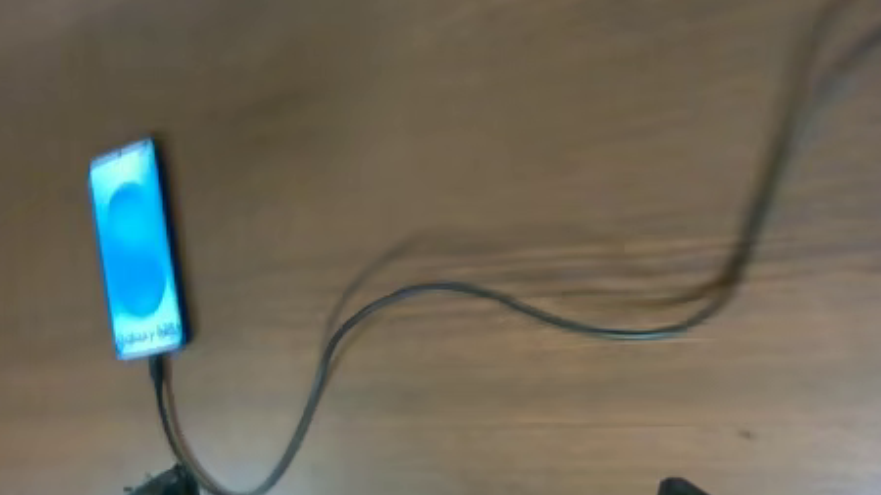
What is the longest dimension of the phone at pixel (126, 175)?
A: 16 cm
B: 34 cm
A

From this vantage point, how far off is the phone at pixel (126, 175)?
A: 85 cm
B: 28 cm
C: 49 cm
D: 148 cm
C

